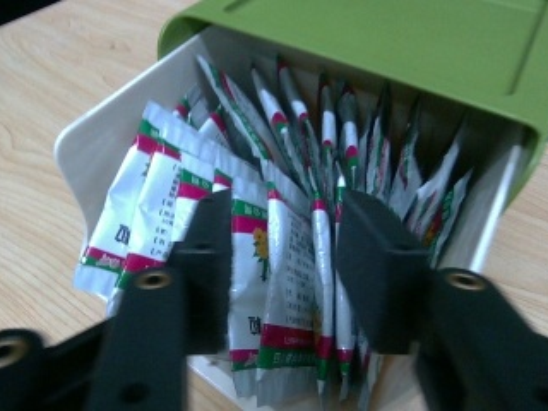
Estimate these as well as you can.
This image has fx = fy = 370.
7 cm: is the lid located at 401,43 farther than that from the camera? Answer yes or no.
Yes.
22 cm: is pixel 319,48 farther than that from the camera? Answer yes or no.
No.
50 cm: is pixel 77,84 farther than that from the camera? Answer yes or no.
No.
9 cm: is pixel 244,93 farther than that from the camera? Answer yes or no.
Yes.
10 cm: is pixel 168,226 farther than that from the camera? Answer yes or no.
Yes.
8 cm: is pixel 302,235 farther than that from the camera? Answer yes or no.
Yes.
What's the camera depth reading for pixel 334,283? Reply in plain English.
Pixel 334,283 has a depth from the camera of 11.4 cm.
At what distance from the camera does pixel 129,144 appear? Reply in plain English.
Along the camera's viewing axis, pixel 129,144 is 15.5 cm out.
